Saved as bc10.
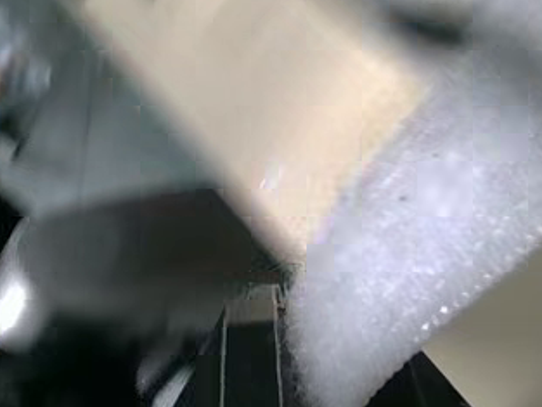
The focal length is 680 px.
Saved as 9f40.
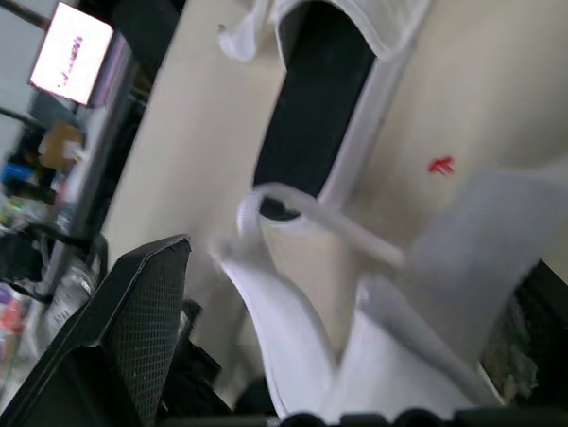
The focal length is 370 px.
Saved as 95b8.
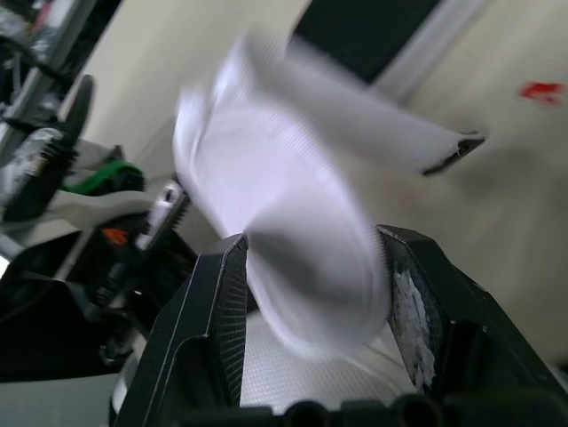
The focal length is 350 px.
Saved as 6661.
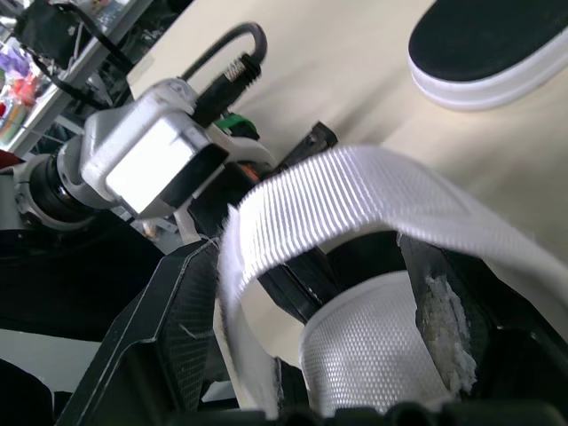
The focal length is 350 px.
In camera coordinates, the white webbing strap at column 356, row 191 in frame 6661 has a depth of 3 in.
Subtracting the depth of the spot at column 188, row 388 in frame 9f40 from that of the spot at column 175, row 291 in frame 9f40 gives -5 in.
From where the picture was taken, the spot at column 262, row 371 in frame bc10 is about 3 in away.
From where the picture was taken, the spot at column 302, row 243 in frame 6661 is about 3 in away.
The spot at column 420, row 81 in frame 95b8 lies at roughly 6 in from the camera.
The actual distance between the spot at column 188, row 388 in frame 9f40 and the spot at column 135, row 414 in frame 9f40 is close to 6 in.
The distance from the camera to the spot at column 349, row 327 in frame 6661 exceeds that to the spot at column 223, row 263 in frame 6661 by 1 in.
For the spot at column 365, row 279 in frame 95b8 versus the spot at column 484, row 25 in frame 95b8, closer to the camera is the spot at column 365, row 279 in frame 95b8.
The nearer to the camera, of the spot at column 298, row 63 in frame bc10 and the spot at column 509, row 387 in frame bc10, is the spot at column 509, row 387 in frame bc10.
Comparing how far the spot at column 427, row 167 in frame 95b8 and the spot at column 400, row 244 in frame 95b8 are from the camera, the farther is the spot at column 427, row 167 in frame 95b8.
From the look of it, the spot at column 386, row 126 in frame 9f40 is 8 in from the camera.
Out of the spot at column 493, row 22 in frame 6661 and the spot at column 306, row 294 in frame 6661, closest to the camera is the spot at column 306, row 294 in frame 6661.
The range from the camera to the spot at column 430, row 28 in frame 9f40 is 8 in.
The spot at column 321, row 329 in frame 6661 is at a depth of 5 in.
